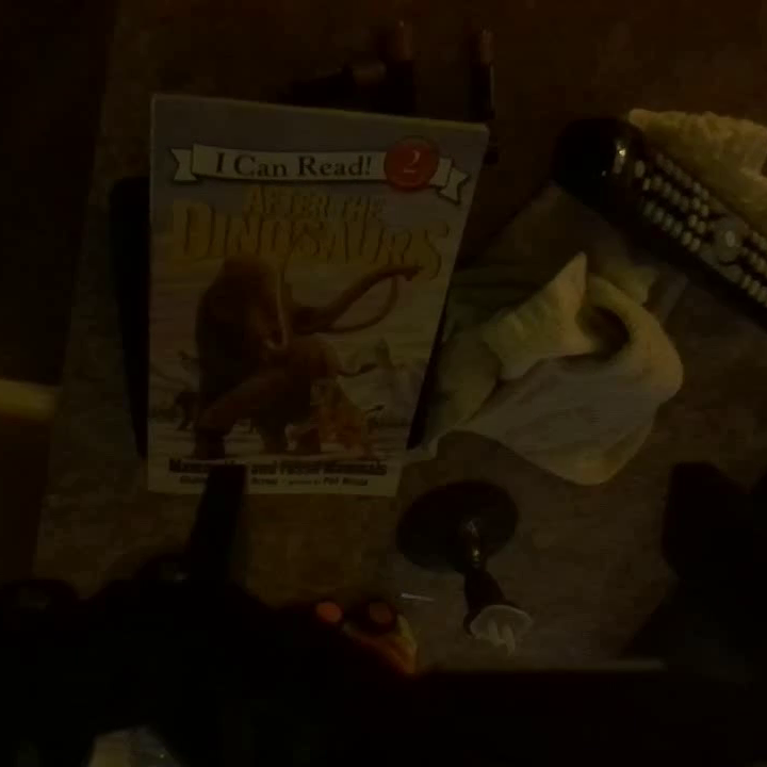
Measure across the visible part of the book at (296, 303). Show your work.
True size ≈ 15.3 cm
Edge pixels: (150, 292), (440, 314)
Apparent size = √((440 − 150)² + (314 − 292)²) = 291 px
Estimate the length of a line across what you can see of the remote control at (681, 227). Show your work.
True size ≈ 4.7 cm
Edge pixels: (659, 257), (710, 190)
Apparent size = √((710 − 659)² + (257 − 190)²) = 84 px
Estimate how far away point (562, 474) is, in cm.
56.0
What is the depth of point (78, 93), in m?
0.946
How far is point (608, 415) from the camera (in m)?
0.499
